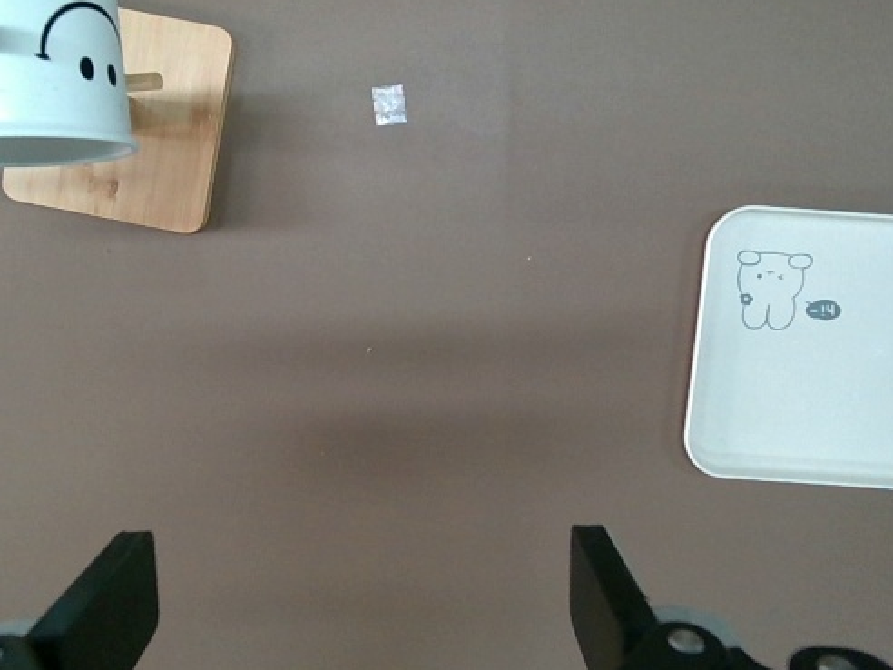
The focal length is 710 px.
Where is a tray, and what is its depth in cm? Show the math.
Position in the image: (839, 351)
Edges: (834, 483), (852, 213)
Size in the image = sqrt((852 - 834)^2 + (483 - 213)^2) = 271 px
Actual size ≈ 22.0 cm
Depth = focal length * actual size / size in the image = 710 * 22.0 / 271 = 57.6 cm
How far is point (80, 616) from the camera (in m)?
0.117
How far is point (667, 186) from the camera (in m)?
0.552
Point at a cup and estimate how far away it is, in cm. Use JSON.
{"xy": [4, 75], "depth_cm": 26.7}
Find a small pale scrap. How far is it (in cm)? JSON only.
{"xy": [389, 97], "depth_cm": 54.9}
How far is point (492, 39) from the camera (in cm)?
54.2
